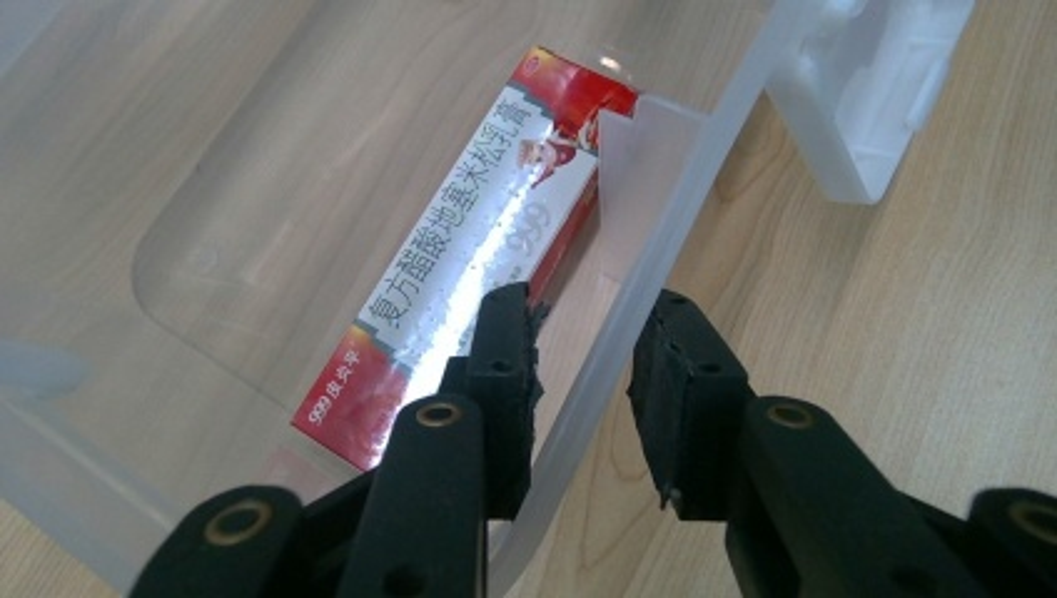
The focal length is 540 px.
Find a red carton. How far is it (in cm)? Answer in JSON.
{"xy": [514, 200], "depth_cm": 17.2}
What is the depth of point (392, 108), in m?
0.213
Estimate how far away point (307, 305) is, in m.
0.194
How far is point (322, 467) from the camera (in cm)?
17.9
